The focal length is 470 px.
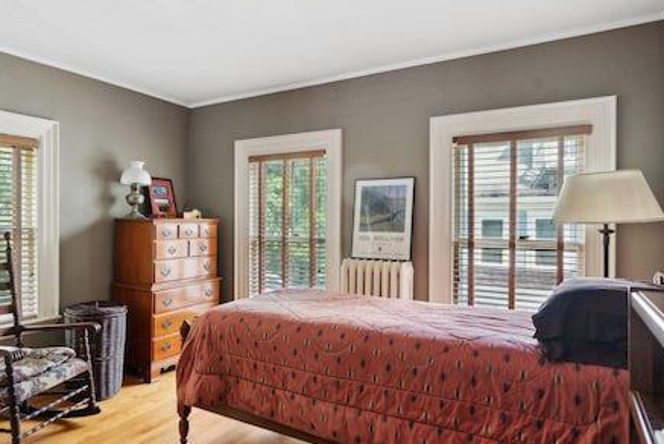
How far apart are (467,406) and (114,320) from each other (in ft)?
8.68

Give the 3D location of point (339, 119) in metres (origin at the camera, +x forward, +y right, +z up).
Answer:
(4.19, 0.05, 0.91)

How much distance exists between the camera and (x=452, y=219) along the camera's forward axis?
3.75 metres

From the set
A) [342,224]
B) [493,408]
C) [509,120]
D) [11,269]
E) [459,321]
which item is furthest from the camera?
[342,224]

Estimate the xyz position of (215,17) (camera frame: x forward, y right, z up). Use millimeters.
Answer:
(2834, -728, 1265)

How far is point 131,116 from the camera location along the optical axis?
4.25m

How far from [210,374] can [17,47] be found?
8.98 feet

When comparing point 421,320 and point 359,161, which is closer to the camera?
point 421,320

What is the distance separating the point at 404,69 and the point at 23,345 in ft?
11.9

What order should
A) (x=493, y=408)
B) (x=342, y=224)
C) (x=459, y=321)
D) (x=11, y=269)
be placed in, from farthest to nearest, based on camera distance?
(x=342, y=224), (x=11, y=269), (x=459, y=321), (x=493, y=408)

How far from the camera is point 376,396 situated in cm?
217

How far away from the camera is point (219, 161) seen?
4.79m

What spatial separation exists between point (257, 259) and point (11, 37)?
2.73 m

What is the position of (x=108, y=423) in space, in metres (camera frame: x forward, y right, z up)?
(2.99, -1.47, -1.32)

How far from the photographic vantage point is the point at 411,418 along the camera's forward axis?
209 cm

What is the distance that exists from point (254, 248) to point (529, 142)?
2.58m

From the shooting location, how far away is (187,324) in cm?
280

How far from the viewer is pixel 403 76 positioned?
3.92 metres

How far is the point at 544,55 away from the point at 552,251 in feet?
4.44

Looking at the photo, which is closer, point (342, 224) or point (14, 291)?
point (14, 291)

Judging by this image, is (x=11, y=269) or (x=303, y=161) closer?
(x=11, y=269)

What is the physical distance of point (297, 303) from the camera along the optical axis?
2.84 metres

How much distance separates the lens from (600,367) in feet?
5.96
